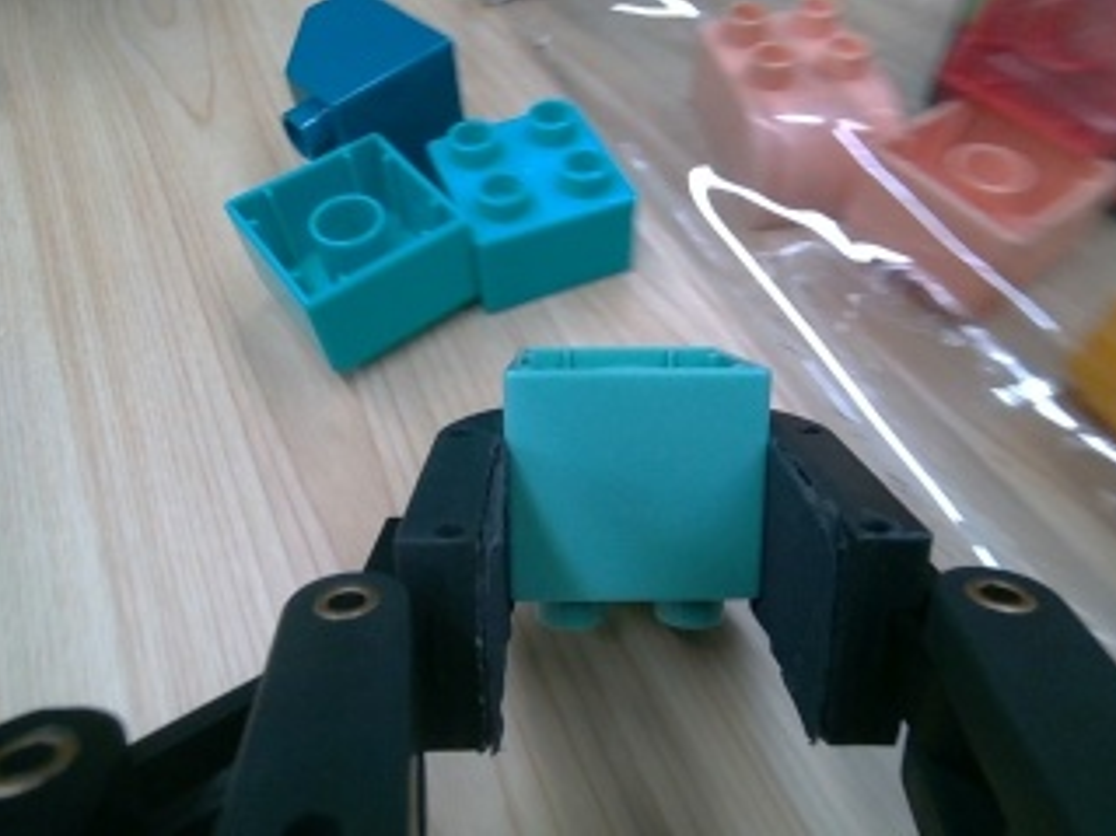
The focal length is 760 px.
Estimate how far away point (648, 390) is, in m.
0.084
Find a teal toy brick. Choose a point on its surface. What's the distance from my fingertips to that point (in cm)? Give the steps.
Where the fingertips would meet: pixel (625, 461), depth ≈ 11.2 cm
Teal toy brick: pixel (351, 232), depth ≈ 13.7 cm
Ahead = object depth - fingertip depth = 13.7 - 11.2 = 2.5 cm
Right of the fingertips ≈ -4.7 cm
Down from the fingertips ≈ -4.0 cm
Total distance = √(ahead² + right² + down²) = √(2.5² + (-4.7)² + (-4.0)²) = 6.7 cm
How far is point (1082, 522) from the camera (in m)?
0.122
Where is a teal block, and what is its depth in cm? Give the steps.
Position in the image: (634, 424)
Opposite edges: (512, 487), (760, 487)
Size in pixels = 760 - 512 = 248 px
Real size ≈ 2.8 cm
Depth = focal length × real size / size in pixels = 760 × 2.8 / 248 = 8.6 cm
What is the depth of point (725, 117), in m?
0.162
